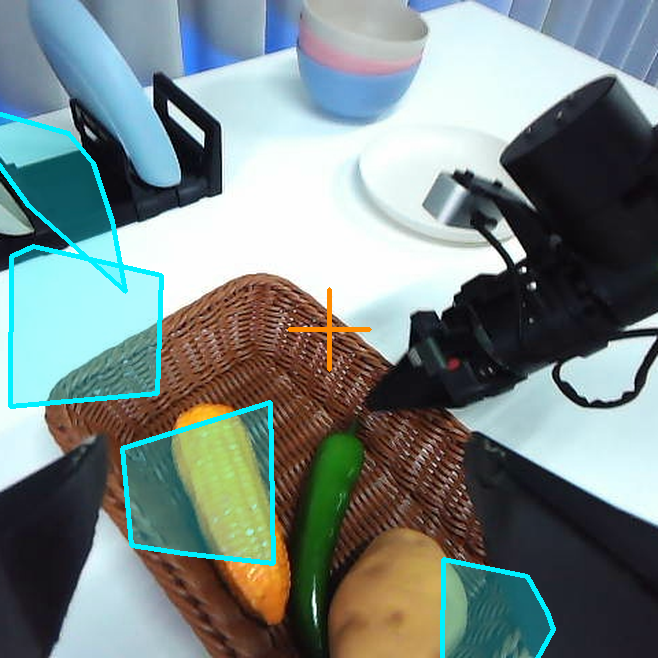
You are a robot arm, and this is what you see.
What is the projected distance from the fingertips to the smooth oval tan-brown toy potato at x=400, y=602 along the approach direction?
12.3 centimeters

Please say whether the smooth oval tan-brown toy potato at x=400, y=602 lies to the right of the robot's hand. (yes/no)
yes

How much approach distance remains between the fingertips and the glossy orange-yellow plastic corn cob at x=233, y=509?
17.6 centimeters

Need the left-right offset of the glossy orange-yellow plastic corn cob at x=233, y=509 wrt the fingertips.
left: 3.1 centimeters

